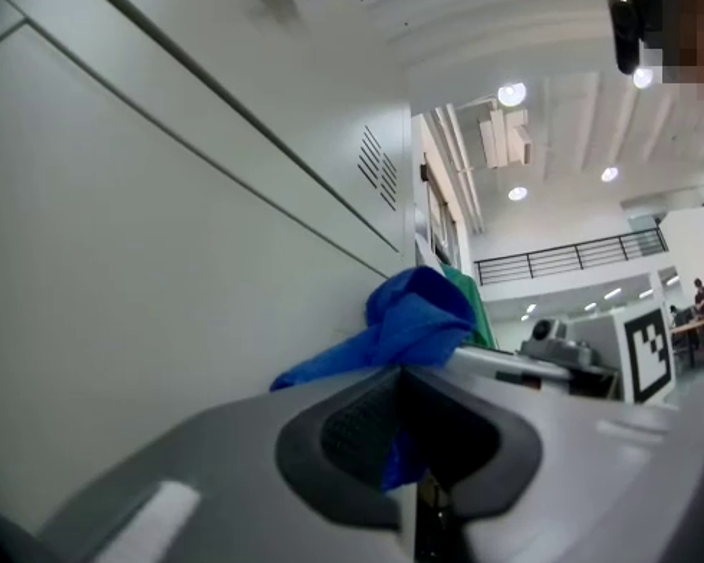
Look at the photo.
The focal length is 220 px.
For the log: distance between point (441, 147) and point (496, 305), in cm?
Roughly 442.9cm.
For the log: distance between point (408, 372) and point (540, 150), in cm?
Roughly 594.2cm.
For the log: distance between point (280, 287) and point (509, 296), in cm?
Roughly 640.7cm.
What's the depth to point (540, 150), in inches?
Depth: 124.7in.
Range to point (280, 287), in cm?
Around 9.3cm.
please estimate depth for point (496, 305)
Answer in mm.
5212mm.
